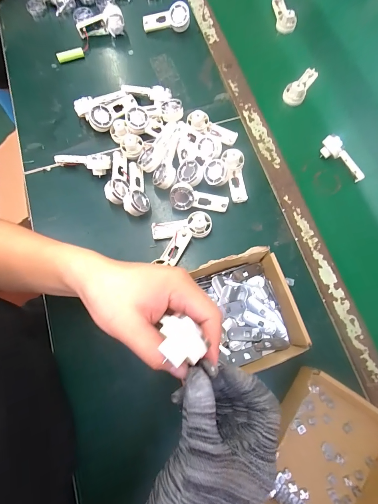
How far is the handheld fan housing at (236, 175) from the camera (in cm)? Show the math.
Edge pixels: (230, 148), (244, 202)
Real span ≈ 9.5 cm
Apparent span = √((244 − 230)² + (202 − 148)²) = 56 px
Focal length ≈ 250 px
Depth = focal length × real span / apparent span = 250 × 9.5 / 56 = 42.4 cm
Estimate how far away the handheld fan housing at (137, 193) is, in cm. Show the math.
Edge pixels: (129, 162), (142, 215)
Real span ≈ 9.0 cm
Apparent span = √((142 − 129)² + (215 − 162)²) = 55 px
Depth = focal length × real span / apparent span = 250 × 9.0 / 55 = 40.9 cm
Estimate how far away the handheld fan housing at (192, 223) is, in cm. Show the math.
Edge pixels: (151, 227), (212, 224)
Real span ≈ 9.6 cm
Apparent span = √((212 − 151)² + (227 − 224)²) = 61 px
Depth = focal length × real span / apparent span = 250 × 9.6 / 61 = 39.3 cm
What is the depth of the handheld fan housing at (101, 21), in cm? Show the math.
Edge pixels: (75, 24), (125, 24)
Real span ≈ 9.9 cm
Apparent span = 125 − 75 = 50 px
Depth = focal length × real span / apparent span = 250 × 9.9 / 50 = 49.5 cm
